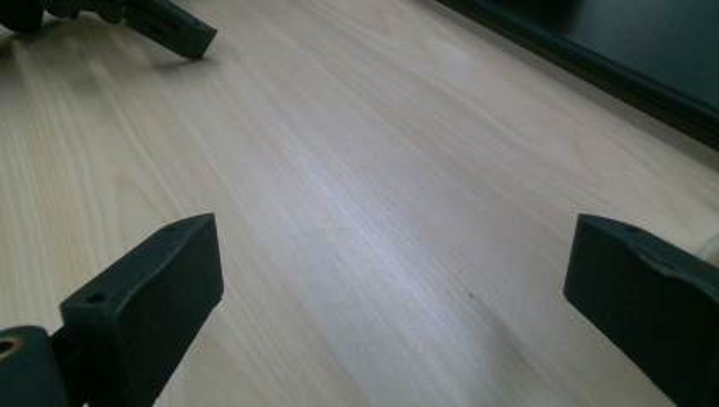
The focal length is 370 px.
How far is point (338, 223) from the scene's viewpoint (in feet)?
0.509

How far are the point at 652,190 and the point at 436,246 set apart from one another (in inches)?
3.90

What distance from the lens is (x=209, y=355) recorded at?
126 mm

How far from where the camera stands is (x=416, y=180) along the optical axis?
16.6 cm

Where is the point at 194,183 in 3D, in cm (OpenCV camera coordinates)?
(-7.6, -0.9, 17.0)

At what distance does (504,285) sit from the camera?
136mm

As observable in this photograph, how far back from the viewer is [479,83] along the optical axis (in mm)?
204

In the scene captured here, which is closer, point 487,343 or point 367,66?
point 487,343

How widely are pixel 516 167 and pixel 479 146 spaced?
0.020 m

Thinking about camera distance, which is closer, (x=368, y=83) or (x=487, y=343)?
(x=487, y=343)

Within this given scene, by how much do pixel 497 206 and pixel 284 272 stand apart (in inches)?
3.65

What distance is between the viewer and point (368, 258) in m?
0.145

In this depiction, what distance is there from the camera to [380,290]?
13.7 centimetres

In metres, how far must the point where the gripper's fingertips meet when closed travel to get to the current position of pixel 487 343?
0.055

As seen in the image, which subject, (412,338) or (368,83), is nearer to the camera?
(412,338)

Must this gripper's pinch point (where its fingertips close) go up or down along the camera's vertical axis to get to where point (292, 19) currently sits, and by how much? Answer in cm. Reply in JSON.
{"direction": "up", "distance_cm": 13.2}

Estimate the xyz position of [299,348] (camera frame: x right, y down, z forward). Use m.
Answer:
(-0.021, 0.050, 0.127)

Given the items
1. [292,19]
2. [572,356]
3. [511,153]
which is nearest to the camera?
[572,356]

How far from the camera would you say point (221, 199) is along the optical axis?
6.47 inches

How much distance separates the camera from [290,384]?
120mm

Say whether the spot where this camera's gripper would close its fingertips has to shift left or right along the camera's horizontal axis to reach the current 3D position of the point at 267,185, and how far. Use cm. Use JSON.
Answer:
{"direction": "left", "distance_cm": 5.1}

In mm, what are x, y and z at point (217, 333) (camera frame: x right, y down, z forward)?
(-50, 46, 131)

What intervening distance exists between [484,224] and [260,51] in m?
0.171

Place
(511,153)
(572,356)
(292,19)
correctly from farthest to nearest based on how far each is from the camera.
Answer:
(292,19), (511,153), (572,356)

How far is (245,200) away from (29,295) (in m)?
0.087

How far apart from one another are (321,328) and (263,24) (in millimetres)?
207

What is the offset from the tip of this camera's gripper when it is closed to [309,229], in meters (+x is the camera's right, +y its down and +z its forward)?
(-0.029, 0.004, 0.041)
